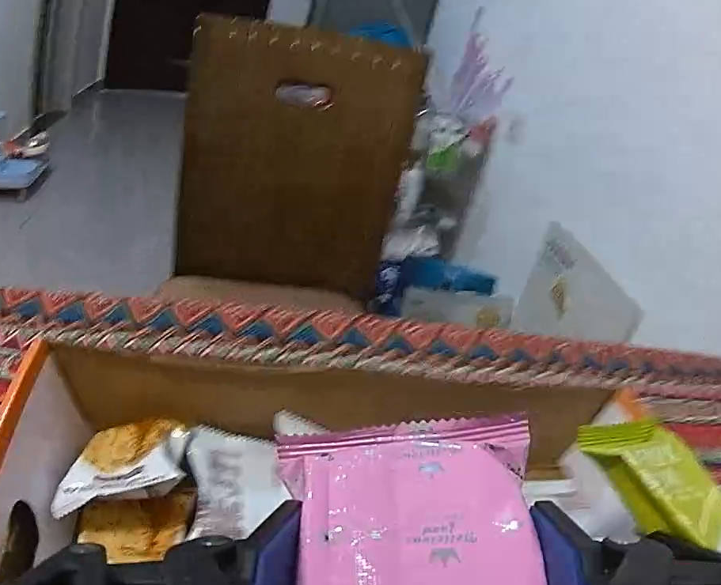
What is the depth value of the surface at x=338, y=97? Answer in a sentence.
=> The surface at x=338, y=97 sits 0.95 metres from the camera.
depth from camera for the surface at x=122, y=179
Answer in a sentence.
=> The estimated depth of the surface at x=122, y=179 from the camera is 2.59 metres.
What's the depth to the surface at x=172, y=15? Answer in a sentence.
=> The camera is separated from the surface at x=172, y=15 by 3.90 metres.
Guess how far the surface at x=303, y=9 is from the lens. Answer in a sentence.
=> The z-distance from the camera to the surface at x=303, y=9 is 4.04 metres.
Estimate the real-world distance between the surface at x=172, y=15 and the surface at x=303, y=9. Answer in a sentence.
=> The vector from the surface at x=172, y=15 to the surface at x=303, y=9 has a length of 0.96 metres.
Tell me the distance from the viewpoint to the surface at x=302, y=161. Answer in a sentence.
=> The surface at x=302, y=161 sits 0.97 metres from the camera.
